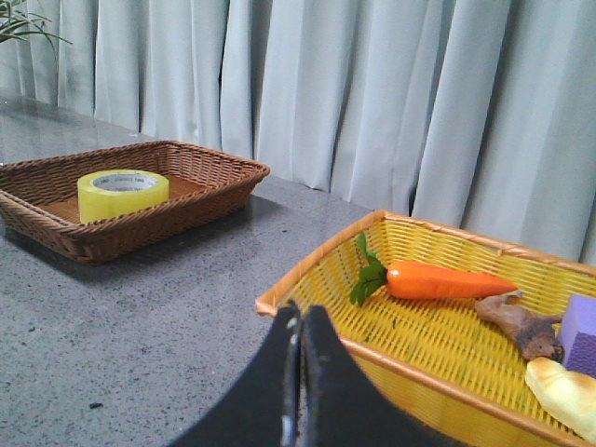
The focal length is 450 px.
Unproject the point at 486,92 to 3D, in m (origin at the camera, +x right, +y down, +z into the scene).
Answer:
(0.257, -0.169, 0.638)

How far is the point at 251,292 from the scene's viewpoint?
49.5cm

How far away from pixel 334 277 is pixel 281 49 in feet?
1.603

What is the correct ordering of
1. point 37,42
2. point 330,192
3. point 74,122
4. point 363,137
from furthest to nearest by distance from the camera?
point 37,42
point 74,122
point 330,192
point 363,137

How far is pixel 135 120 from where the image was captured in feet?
3.653

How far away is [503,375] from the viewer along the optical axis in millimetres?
400

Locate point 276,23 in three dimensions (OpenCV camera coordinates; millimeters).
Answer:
(-44, -329, 793)

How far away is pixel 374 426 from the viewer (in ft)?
0.213

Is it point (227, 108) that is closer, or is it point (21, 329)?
point (21, 329)

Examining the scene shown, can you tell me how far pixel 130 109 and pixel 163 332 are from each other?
0.835 metres

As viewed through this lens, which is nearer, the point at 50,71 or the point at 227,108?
the point at 227,108

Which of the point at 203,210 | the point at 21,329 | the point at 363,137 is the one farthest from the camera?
the point at 363,137

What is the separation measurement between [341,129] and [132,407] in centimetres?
58.2

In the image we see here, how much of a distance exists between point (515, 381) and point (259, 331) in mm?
230

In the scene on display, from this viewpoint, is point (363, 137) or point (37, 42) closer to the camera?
point (363, 137)

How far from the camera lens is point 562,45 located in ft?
1.865

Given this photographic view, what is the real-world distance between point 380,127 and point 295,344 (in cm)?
64.6

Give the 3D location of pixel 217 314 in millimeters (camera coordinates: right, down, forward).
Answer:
(-83, 99, 452)

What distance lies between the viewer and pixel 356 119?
78.1cm

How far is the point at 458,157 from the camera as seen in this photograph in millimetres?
670

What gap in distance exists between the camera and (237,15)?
83.2 cm

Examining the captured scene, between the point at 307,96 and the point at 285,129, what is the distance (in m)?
0.081

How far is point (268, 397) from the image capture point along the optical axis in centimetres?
7.3
